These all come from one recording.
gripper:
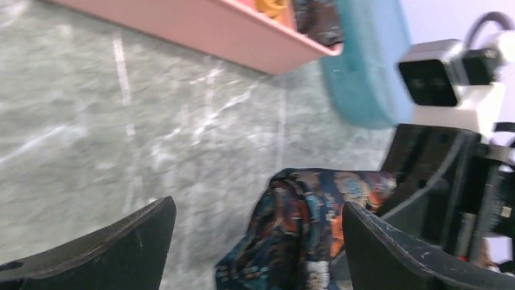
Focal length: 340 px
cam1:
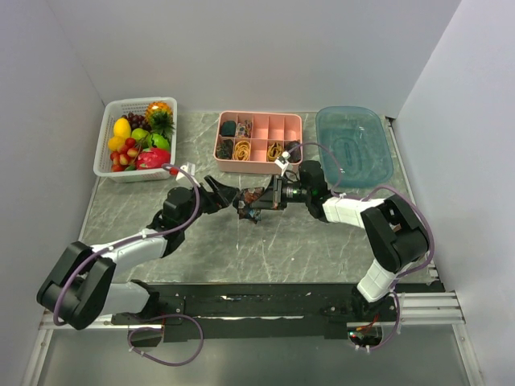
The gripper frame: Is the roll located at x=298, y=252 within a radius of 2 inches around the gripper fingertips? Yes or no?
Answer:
yes
